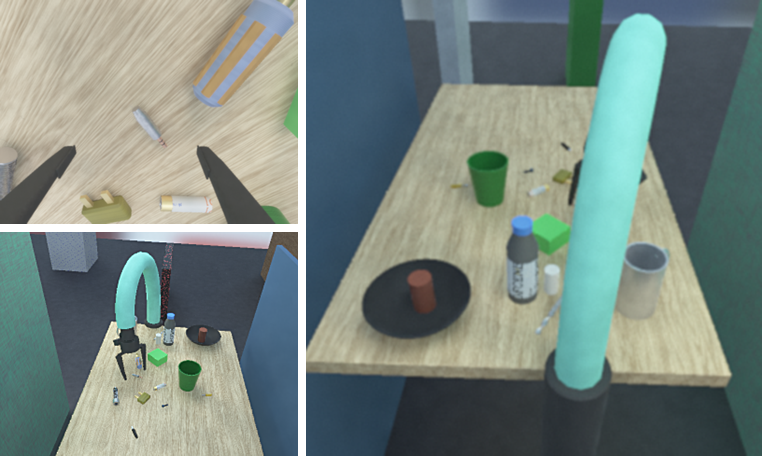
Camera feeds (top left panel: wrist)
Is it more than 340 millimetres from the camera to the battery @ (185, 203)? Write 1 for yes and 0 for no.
0

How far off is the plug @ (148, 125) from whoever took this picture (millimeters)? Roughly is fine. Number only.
127

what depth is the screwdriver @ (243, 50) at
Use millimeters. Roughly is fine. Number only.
86

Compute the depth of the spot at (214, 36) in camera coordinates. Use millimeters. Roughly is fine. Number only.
103

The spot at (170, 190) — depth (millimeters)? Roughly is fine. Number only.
185

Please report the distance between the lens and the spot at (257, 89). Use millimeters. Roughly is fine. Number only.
122

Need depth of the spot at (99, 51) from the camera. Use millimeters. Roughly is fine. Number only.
106

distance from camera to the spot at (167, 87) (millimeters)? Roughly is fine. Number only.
120

